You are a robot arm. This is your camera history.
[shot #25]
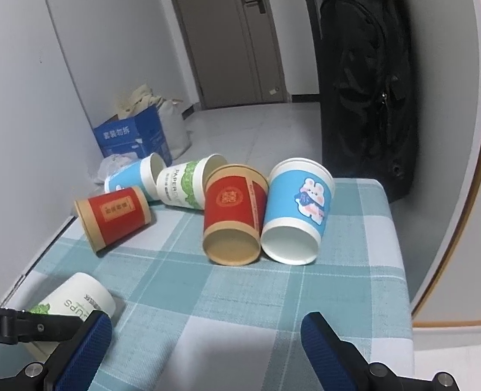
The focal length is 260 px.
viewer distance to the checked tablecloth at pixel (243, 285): 22cm
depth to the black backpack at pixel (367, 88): 34cm
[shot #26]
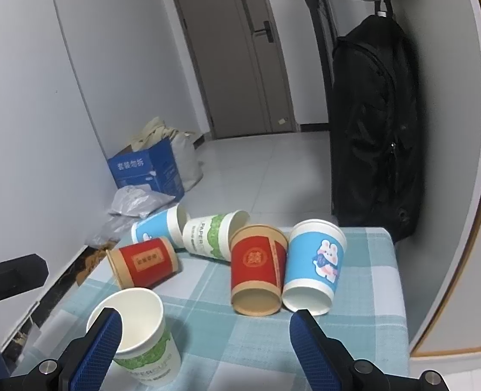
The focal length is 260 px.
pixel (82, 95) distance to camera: 115cm
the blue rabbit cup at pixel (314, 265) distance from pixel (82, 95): 141cm
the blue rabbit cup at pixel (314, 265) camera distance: 24cm
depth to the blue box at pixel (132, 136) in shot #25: 123cm
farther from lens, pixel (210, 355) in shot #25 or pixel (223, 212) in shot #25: pixel (223, 212) in shot #25
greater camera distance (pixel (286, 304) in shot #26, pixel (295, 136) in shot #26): pixel (295, 136) in shot #26
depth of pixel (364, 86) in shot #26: 36cm
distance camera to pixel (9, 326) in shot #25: 8cm
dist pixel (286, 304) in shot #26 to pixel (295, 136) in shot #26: 223cm
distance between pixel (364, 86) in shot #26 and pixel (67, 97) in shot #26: 127cm
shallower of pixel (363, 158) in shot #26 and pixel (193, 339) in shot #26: pixel (193, 339) in shot #26
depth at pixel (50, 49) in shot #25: 90cm
